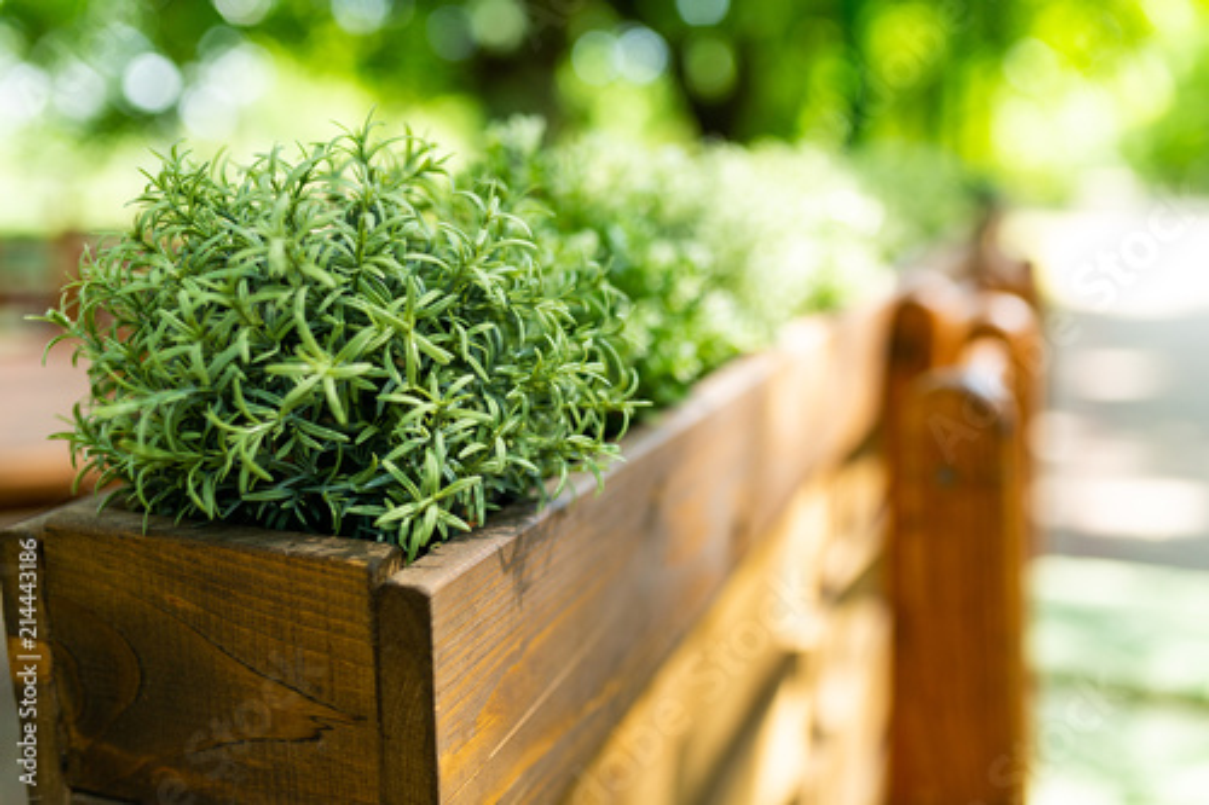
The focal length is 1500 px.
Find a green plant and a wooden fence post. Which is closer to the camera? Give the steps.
Green plant: at (337, 346), depth ≈ 71.1 cm
Wooden fence post: at (956, 586), depth ≈ 120.4 cm
Comparison: 71.1 < 120.4
Closer: green plant
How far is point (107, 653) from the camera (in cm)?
73.5
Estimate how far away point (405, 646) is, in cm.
68.0
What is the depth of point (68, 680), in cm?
74.5
